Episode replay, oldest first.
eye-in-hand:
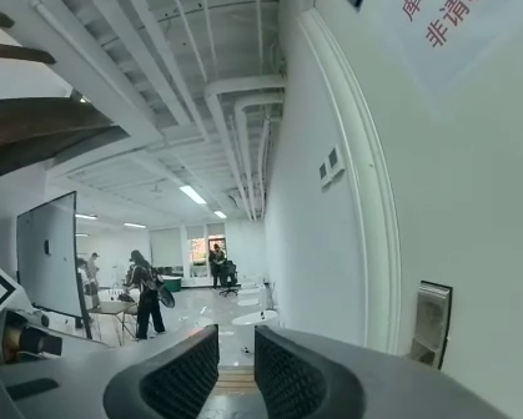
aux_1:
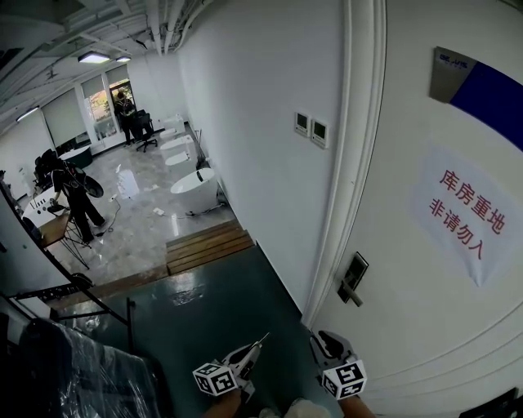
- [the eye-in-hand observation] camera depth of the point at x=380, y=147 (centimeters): 39
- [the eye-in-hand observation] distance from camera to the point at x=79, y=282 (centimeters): 85
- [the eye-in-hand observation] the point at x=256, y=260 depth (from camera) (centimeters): 444
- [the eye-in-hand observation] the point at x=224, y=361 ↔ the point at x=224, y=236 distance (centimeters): 282
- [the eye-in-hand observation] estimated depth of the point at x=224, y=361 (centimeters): 199
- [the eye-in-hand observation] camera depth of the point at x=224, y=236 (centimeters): 441
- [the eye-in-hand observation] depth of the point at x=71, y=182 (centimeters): 229
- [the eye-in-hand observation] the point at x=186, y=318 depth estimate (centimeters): 331
